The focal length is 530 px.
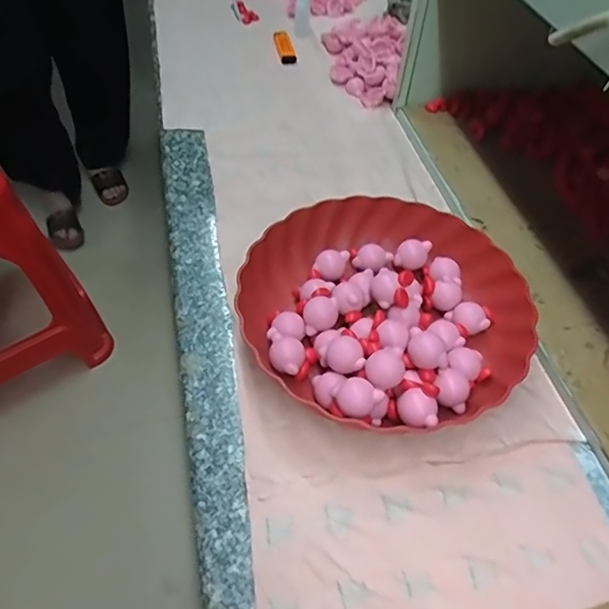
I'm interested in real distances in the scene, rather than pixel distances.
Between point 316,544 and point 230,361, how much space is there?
0.167m

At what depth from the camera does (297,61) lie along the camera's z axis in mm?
817

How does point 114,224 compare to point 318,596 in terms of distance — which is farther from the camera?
point 114,224

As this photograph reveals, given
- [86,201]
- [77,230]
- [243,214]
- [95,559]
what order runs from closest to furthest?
1. [243,214]
2. [95,559]
3. [77,230]
4. [86,201]

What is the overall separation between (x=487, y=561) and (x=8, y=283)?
139.7 centimetres

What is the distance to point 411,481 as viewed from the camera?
0.399 m

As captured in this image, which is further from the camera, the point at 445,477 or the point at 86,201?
the point at 86,201

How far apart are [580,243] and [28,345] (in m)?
1.128

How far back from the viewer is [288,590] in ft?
1.146

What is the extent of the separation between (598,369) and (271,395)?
0.280 meters

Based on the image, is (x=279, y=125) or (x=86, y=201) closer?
(x=279, y=125)

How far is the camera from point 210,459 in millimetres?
404

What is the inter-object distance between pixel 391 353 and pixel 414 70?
451 millimetres

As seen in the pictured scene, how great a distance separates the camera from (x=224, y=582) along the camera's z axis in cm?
35.0

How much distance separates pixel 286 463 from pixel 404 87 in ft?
1.743

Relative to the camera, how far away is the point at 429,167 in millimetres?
643

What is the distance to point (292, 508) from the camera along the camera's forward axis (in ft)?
1.255

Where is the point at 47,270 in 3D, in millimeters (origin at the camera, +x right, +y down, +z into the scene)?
(-563, -74, 1173)

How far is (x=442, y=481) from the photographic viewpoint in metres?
0.399

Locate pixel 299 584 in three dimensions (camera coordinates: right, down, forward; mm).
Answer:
(-3, 185, 353)

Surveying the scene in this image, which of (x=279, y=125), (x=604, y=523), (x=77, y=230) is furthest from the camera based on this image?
(x=77, y=230)

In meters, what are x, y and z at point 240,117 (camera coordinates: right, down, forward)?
(-0.085, -0.249, 0.712)

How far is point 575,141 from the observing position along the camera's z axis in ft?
2.152
